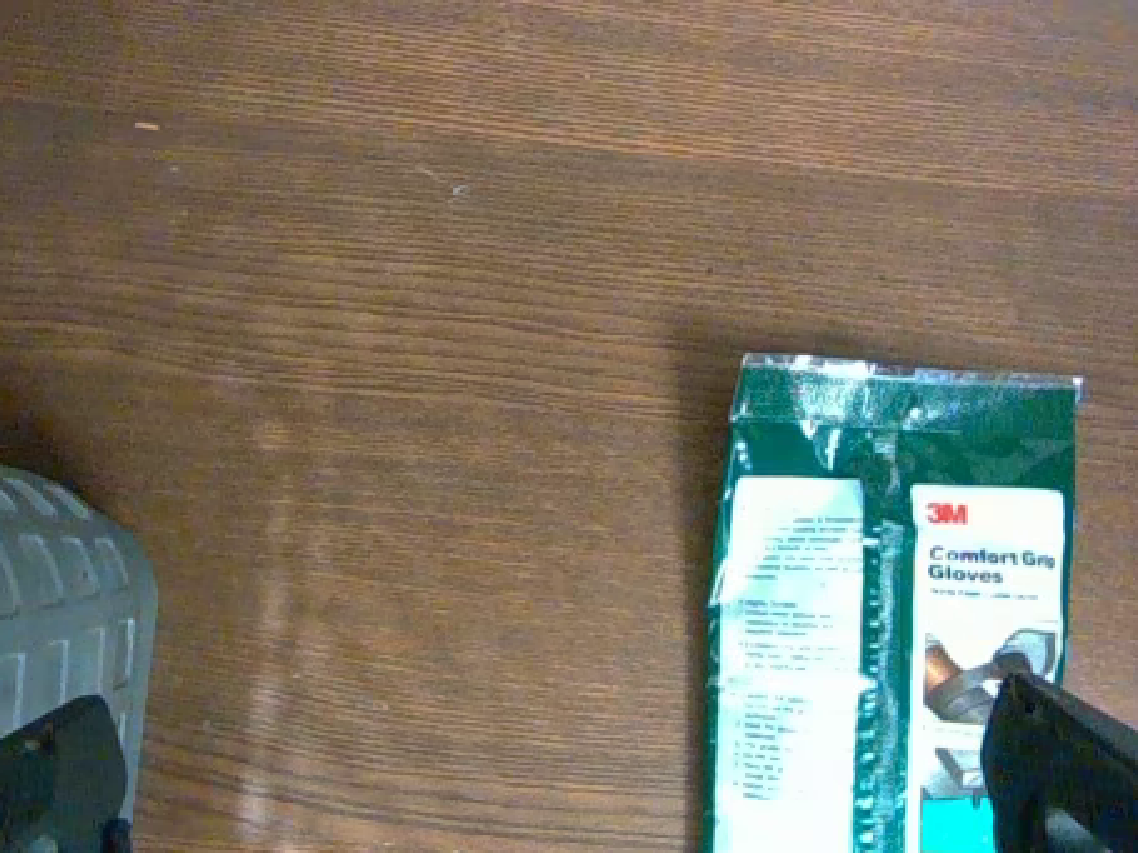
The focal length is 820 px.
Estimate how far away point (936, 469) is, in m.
0.303
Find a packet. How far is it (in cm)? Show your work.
Pixel: (891, 566)
Opposite edges: (711, 624), (1065, 649)
Span in the image = √((1065 - 711)² + (649 - 624)²) = 355 px
True span ≈ 13.1 cm
Depth = focal length · true span / span in the image = 820 · 13.1 / 355 = 30.3 cm
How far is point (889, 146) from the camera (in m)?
0.321
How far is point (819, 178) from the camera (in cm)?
32.0
